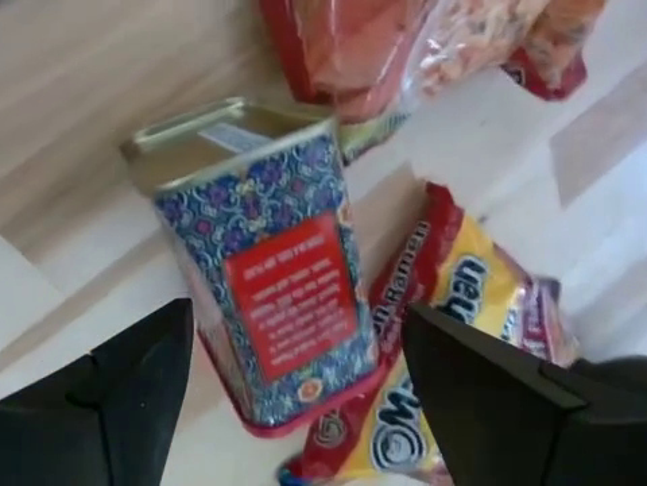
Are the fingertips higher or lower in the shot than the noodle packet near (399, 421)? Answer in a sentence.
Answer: In the shot, the fingertips appear higher than the noodle packet near (399, 421).
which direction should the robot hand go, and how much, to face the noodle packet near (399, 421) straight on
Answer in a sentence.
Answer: Move 4.6 cm to the right and 7.4 cm down to align with the noodle packet near (399, 421).
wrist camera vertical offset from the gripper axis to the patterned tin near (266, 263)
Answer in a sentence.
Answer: Offset is 1.7 cm up.
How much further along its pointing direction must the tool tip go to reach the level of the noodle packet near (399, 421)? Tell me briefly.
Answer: Estimated 4.5 cm.
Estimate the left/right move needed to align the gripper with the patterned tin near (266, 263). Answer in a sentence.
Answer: My estimate is 0.9 cm to the left.
